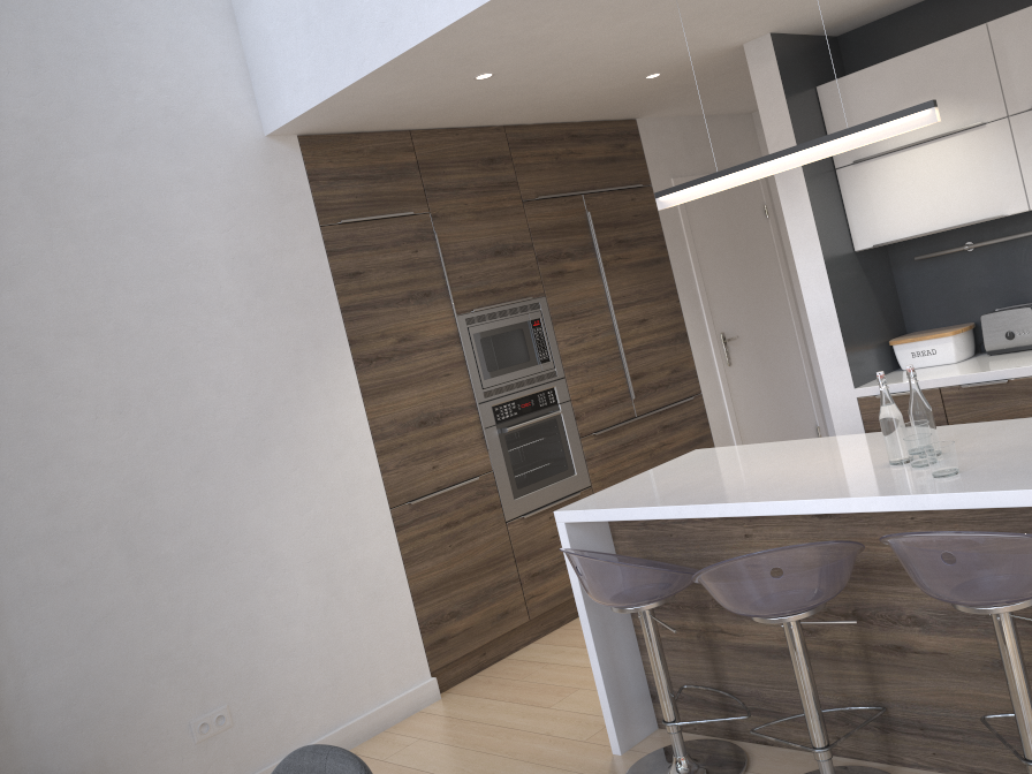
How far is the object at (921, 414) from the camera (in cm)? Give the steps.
Edge pixels: (883, 373), (933, 476)
Real size ~ 30.9 cm
Size in the image = sqrt((933 - 883)**2 + (476 - 373)**2) = 114 px
Focal length ~ 1020 px
Distance from the camera = focal length * real size / size in the image = 1020 * 30.9 / 114 = 276.5 cm
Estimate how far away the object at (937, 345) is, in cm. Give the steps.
Edge pixels: (895, 354), (974, 339)
Real size ~ 38.1 cm
Size in the image = sqrt((974 - 895)**2 + (354 - 339)**2) = 80 px
Distance from the camera = focal length * real size / size in the image = 1020 * 38.1 / 80 = 485.8 cm
